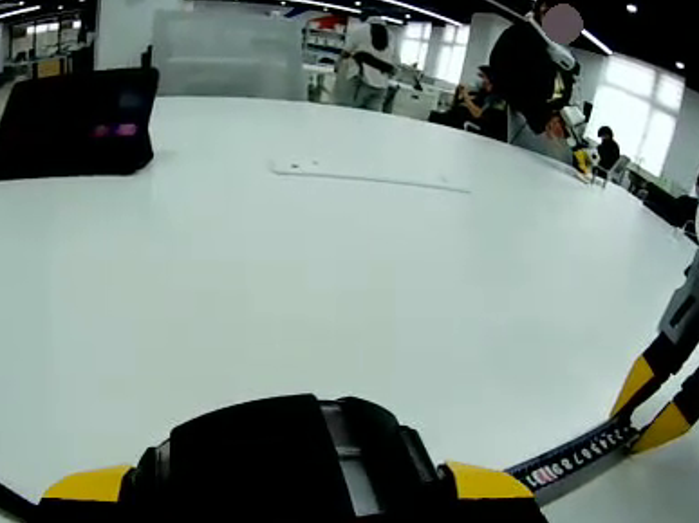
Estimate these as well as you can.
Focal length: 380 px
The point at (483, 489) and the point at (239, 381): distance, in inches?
Just about 5.5in.
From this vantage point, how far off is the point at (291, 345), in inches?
8.5in from the camera.
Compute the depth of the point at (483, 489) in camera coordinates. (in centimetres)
Roughly 8.0cm.
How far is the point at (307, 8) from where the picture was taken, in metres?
It's 5.621m away.
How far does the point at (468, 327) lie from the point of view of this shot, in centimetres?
27.0cm from the camera.
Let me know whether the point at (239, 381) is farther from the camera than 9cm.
Yes.
